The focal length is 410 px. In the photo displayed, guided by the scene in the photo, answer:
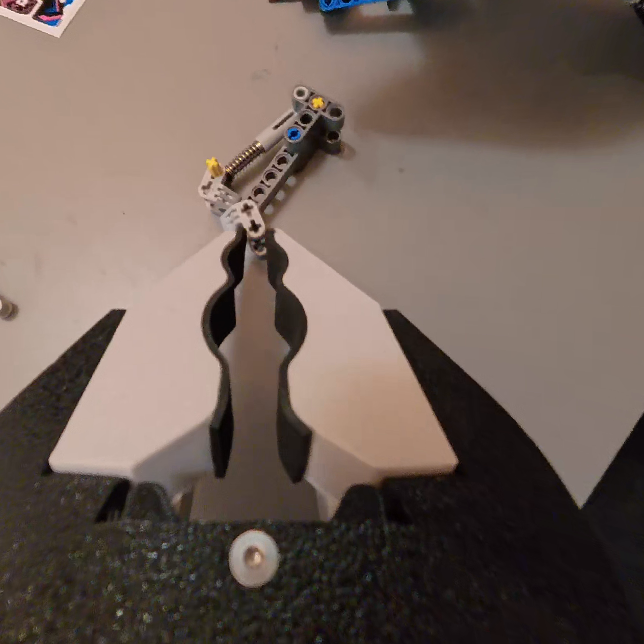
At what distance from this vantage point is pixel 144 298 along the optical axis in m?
0.095

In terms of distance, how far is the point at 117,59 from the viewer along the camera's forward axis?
168 millimetres

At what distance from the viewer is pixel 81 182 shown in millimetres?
159

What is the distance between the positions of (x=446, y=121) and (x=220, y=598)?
193mm

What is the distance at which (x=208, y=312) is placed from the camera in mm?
93

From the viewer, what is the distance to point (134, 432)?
6.7cm

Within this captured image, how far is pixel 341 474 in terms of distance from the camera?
0.239 ft

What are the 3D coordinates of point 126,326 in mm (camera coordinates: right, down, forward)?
(-44, 1, 86)

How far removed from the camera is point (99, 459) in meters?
0.063

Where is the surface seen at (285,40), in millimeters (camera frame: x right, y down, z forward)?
(-17, -133, 180)

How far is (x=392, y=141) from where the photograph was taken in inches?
7.08

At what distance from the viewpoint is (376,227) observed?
174mm

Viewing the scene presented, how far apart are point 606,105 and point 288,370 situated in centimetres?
20.3

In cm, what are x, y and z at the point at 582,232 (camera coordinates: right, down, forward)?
(10.5, -3.8, 18.4)
